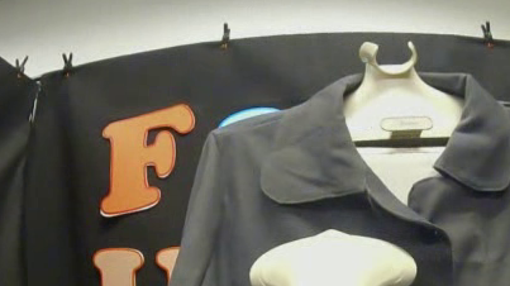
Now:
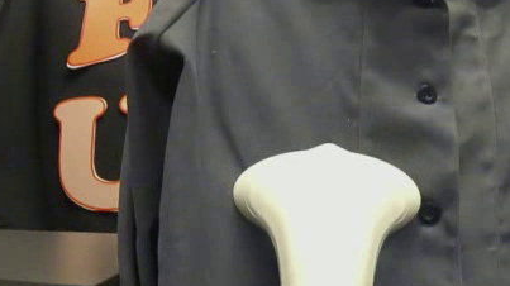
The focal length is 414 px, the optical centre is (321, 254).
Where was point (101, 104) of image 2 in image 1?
[138, 257]
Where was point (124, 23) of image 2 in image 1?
[151, 169]
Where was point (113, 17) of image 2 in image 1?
[139, 161]
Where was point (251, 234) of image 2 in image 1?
out of view
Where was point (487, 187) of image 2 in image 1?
out of view
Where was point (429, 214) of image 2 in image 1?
out of view
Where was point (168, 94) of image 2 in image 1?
out of view
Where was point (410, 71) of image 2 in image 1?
out of view
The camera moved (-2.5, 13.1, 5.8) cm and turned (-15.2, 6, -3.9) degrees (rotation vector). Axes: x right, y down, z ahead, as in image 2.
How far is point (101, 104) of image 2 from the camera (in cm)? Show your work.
Match in image 1: (138, 257)
Lens distortion: too large to triangulate
Depth by eye ≈ 84.1 cm
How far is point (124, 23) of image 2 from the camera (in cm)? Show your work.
Match in image 1: (151, 169)
Lens distortion: too large to triangulate
Depth by eye ≈ 82.6 cm
